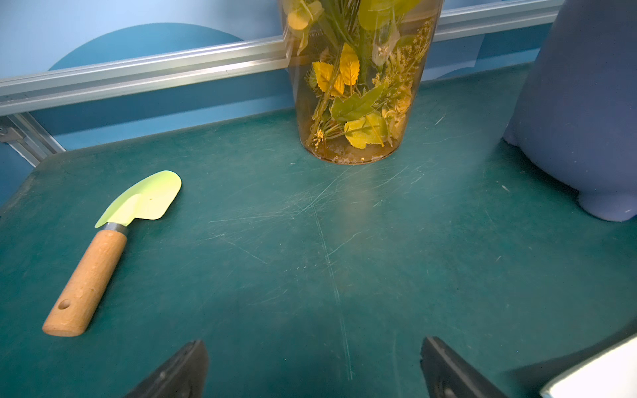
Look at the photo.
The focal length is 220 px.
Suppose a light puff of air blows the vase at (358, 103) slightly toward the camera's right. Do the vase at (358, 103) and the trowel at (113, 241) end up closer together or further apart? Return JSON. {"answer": "further apart"}
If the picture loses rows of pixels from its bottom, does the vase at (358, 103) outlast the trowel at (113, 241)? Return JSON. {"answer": "yes"}
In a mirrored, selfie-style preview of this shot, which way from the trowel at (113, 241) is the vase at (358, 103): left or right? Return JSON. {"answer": "left"}
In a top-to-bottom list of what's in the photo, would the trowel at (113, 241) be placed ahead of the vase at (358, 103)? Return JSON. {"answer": "no"}
